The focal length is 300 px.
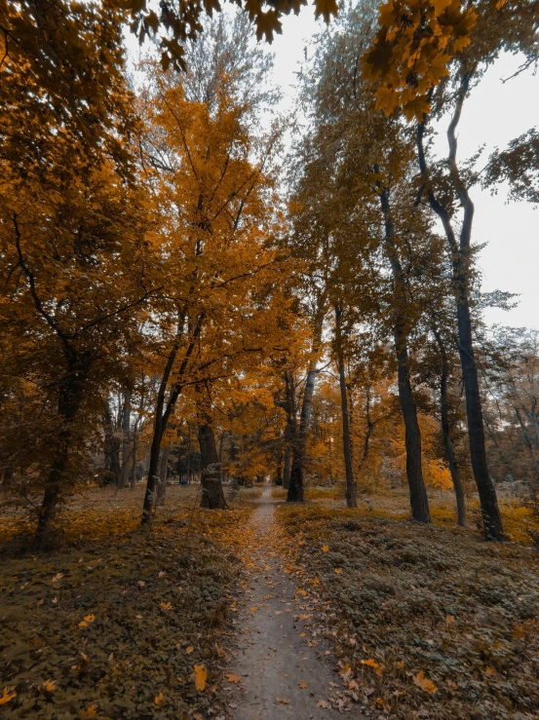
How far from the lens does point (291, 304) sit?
7.54 m

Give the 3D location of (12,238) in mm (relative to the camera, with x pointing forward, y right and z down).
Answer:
(3779, -3202, -1516)

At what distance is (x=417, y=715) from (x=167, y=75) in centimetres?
1408

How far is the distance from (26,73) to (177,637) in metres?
5.91

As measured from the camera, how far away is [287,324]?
736 centimetres

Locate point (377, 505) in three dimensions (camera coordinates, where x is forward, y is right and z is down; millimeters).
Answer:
(14508, 5169, 6938)

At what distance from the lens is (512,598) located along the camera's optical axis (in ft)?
13.1

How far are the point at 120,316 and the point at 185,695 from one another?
4.59m

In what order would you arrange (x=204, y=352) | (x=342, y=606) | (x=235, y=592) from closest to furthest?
(x=342, y=606), (x=235, y=592), (x=204, y=352)

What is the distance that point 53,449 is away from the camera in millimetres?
4609

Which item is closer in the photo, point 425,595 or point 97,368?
point 425,595

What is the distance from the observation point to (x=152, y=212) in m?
5.79

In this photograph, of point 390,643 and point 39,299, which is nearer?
point 390,643

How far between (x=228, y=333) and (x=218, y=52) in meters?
9.70

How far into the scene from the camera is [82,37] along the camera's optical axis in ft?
9.43

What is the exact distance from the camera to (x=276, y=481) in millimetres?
28391

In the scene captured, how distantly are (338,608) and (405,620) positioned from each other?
835 mm

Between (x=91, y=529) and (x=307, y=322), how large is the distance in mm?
7060

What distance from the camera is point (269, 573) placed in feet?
18.4

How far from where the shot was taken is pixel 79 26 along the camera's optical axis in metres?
2.79

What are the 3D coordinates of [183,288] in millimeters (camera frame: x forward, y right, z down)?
(4578, -1293, -1073)

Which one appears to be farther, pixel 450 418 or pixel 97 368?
pixel 450 418

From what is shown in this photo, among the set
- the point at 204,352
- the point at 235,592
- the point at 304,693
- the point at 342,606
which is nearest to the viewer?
the point at 304,693
